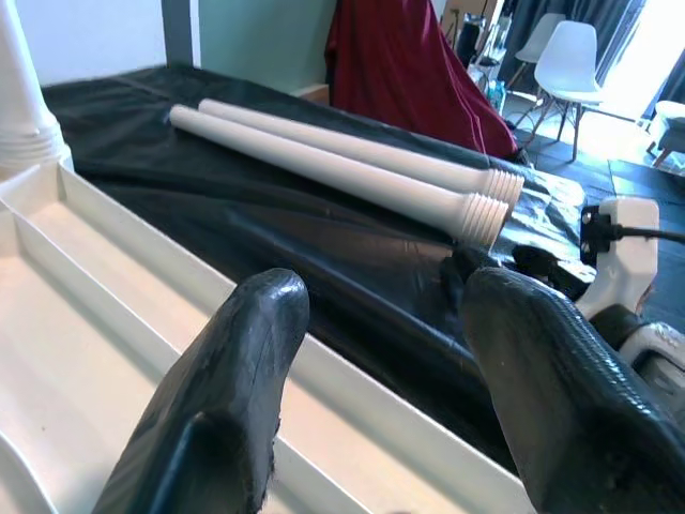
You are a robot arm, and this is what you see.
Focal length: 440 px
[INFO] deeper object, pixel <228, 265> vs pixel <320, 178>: pixel <320, 178>
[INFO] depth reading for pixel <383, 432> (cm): 26
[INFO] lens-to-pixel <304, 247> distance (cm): 44
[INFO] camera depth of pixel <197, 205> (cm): 48
